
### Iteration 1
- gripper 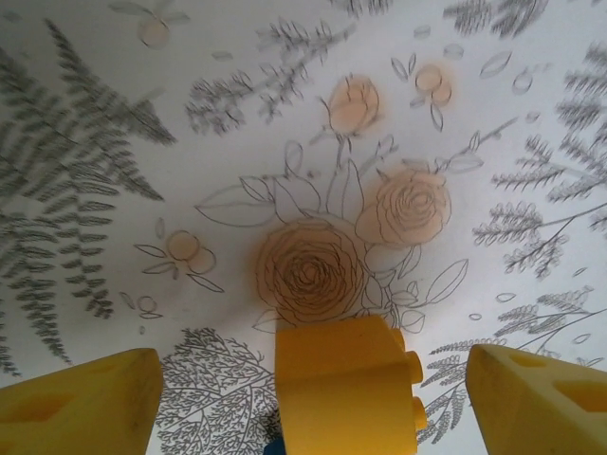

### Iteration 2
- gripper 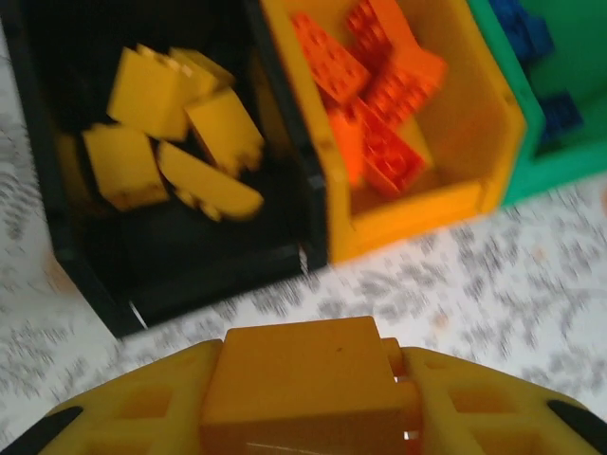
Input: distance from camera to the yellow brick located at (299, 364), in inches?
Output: 2.9 in
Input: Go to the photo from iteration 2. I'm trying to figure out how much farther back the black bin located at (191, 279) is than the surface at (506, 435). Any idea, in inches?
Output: 5.1 in
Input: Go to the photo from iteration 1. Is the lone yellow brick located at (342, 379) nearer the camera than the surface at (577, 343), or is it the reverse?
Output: the lone yellow brick located at (342, 379)
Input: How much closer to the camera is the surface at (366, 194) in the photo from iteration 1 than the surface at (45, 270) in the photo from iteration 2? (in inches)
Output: 3.6 in
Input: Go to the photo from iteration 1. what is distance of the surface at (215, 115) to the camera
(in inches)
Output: 4.6 in
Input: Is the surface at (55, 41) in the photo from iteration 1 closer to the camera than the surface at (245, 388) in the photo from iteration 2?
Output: no
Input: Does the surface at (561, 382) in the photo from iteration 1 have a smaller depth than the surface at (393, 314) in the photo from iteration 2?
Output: yes
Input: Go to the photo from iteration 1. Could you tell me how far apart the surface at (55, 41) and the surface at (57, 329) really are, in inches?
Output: 3.7 in
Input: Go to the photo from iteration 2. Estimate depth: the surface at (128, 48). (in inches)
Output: 8.7 in
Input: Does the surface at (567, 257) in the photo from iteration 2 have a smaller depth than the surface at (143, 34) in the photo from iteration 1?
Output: no
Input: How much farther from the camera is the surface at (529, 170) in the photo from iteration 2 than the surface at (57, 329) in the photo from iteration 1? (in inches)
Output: 4.2 in
